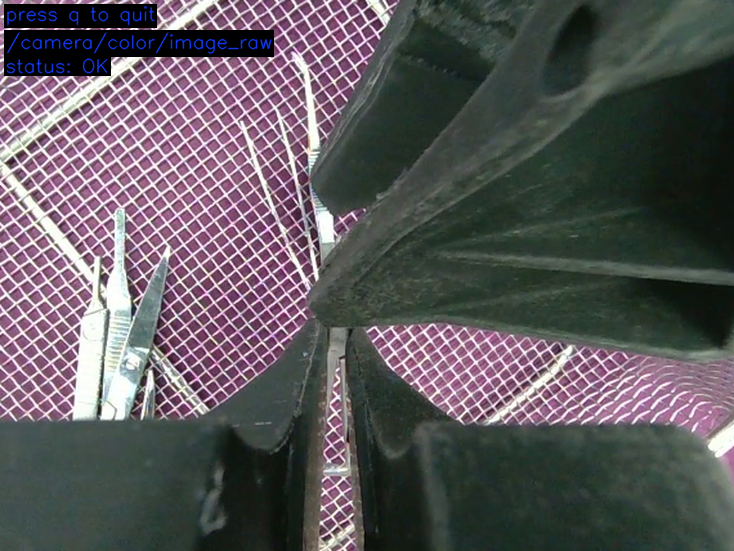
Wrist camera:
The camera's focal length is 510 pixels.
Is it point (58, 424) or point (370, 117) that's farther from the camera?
Point (370, 117)

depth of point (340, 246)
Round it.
4 in

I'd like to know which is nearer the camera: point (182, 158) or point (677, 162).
Point (677, 162)

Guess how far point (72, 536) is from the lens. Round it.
1 in

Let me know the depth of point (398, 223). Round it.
3 in

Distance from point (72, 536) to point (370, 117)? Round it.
4 in

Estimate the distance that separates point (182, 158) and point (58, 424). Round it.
7 in

